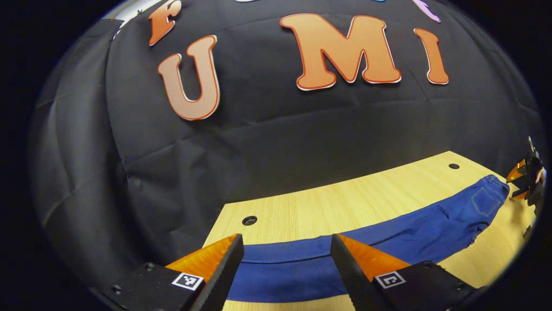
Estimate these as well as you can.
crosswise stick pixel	Not in the image
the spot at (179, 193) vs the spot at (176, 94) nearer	The spot at (176, 94)
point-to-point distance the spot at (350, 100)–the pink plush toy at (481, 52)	Not in the image
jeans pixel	(405, 236)
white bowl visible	False
